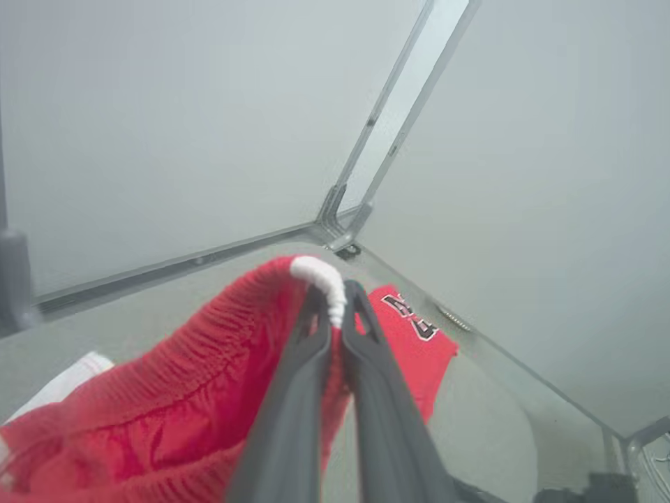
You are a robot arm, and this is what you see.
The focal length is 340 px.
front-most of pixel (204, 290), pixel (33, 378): pixel (33, 378)
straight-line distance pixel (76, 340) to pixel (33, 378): 51 millimetres
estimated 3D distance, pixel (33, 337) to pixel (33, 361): 31 millimetres
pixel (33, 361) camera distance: 278 millimetres
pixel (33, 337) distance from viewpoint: 299 millimetres
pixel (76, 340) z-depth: 313 millimetres
